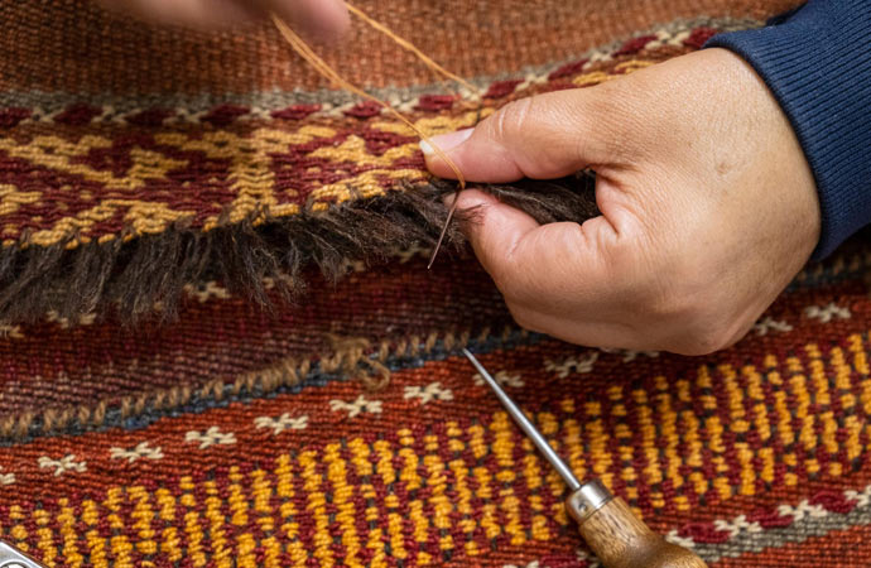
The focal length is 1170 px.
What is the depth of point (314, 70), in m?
0.431
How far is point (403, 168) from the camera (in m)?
0.399
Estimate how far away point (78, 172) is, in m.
0.398
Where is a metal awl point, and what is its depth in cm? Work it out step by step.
Location: (527, 426)
Endpoints: (463, 349), (578, 489)
Apparent size = sqrt((578 - 463)^2 + (489 - 349)^2) = 181 px
Physical size ≈ 6.3 cm
Depth = focal length * physical size / apparent size = 1170 * 6.3 / 181 = 40.7 cm
